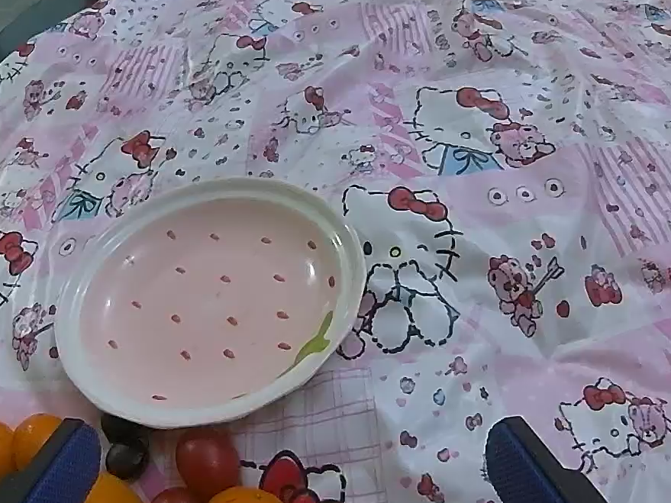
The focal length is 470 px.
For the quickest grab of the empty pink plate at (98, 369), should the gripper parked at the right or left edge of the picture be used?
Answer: left
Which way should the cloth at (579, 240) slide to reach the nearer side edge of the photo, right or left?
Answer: right
